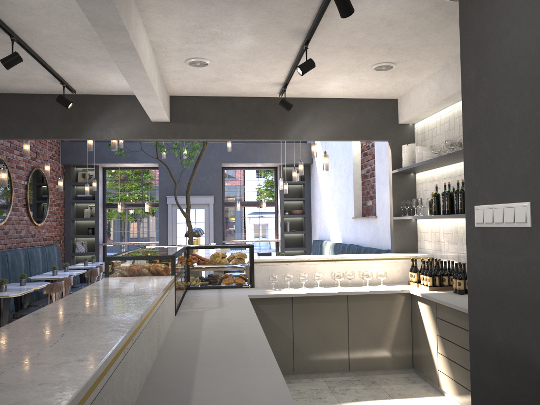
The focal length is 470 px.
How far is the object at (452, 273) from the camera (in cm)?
457.8
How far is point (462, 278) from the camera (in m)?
4.250
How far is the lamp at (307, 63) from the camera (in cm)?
378.6
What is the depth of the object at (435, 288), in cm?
463.5
